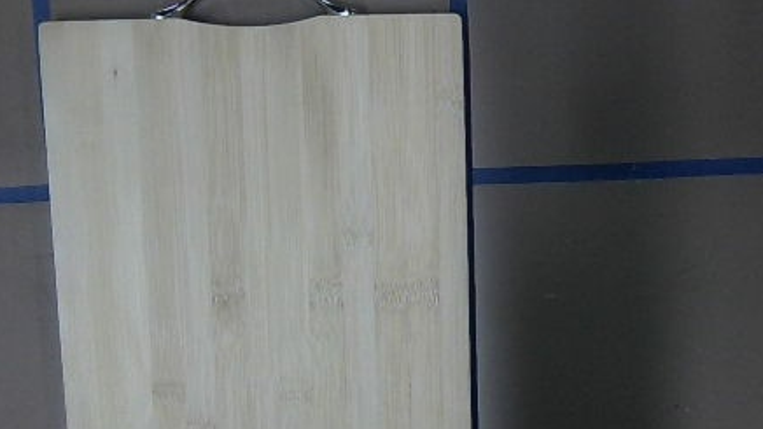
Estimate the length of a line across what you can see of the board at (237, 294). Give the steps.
Actual span ≈ 23.8 cm
Edges: (58, 298), (467, 290)
Span in pixels = √((467 − 58)² + (298 − 290)²) = 409 px
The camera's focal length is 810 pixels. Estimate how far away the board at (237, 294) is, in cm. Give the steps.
Distance = focal length × actual span ÷ span in pixels = 810 × 23.8 ÷ 409 = 47.1 cm
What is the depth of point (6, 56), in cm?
46.8
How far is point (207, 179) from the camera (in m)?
0.46
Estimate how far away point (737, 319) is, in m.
0.49
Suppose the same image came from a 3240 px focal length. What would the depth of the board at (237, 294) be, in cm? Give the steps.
Distance = focal length × actual span ÷ span in pixels = 3240 × 23.8 ÷ 409 = 188.5 cm
